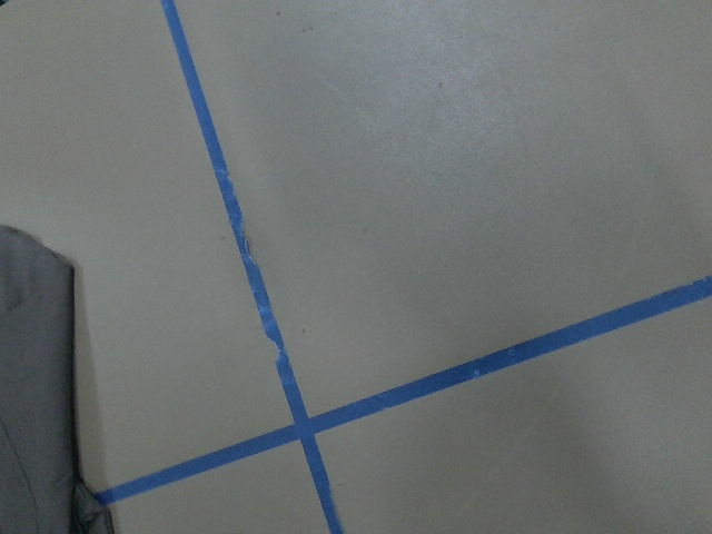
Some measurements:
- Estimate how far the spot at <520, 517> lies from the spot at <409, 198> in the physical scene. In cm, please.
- 19.3 cm
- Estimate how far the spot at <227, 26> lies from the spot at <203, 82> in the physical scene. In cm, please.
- 4.4 cm
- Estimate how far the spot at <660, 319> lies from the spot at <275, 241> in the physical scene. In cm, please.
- 23.0 cm
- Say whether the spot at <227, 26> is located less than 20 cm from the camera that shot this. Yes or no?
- No
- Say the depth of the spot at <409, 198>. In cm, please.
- 31.7 cm
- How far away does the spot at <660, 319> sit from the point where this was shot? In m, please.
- 0.274 m
